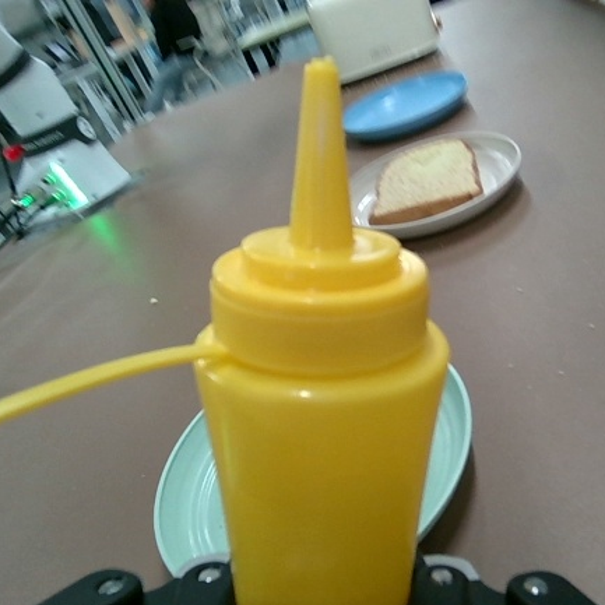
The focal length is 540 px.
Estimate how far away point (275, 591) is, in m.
0.097
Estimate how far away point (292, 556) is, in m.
0.091
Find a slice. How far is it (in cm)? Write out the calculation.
Position in the image: (432, 178)
Edges: (377, 194), (477, 166)
Size in pixels = √((477 - 377)² + (194 - 166)²) = 104 px
True size ≈ 10.6 cm
Distance from the camera = focal length · true size / size in pixels = 540 · 10.6 / 104 = 55.0 cm
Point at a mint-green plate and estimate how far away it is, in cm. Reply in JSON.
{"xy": [190, 523], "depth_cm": 31.8}
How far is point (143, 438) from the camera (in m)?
0.422
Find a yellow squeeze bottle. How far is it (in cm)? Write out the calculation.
Position in the image: (320, 387)
Edges: (218, 352), (441, 390)
Size in pixels = √((441 - 218)² + (390 - 352)²) = 226 px
True size ≈ 3.5 cm
Distance from the camera = focal length · true size / size in pixels = 540 · 3.5 / 226 = 8.4 cm
